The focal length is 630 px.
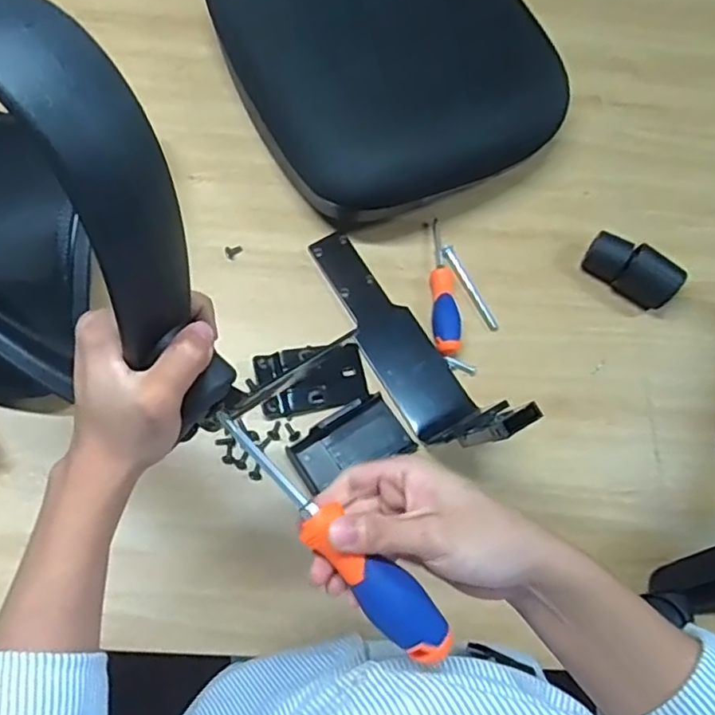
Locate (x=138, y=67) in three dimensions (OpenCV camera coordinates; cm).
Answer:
(-30.7, -40.5, 86.7)

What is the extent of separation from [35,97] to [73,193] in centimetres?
3.5

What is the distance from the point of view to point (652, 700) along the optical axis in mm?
367

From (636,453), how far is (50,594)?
25.61 inches

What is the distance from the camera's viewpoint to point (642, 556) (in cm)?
71.3

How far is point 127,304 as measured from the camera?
28.7cm

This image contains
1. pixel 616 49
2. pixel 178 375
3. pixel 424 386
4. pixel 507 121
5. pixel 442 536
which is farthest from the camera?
pixel 616 49

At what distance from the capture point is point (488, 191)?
852mm

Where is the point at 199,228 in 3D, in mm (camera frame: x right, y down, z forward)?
(-196, -160, 770)

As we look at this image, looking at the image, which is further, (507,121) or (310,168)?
(507,121)

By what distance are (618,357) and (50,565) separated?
0.68 meters

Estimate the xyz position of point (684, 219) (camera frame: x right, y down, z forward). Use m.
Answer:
(0.432, -0.183, 0.879)

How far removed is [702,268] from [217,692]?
76.5 centimetres

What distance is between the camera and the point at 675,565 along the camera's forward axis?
66.2 cm

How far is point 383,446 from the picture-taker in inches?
27.68

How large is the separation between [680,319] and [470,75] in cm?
41.2

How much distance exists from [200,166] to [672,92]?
2.528ft

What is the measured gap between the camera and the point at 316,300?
769 mm

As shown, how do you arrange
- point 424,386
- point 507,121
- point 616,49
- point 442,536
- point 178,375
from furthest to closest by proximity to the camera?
point 616,49, point 507,121, point 424,386, point 442,536, point 178,375

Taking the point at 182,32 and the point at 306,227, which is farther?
the point at 182,32

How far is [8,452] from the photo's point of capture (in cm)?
64.5

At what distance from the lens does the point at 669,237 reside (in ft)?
2.86

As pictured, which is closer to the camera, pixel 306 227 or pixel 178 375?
pixel 178 375
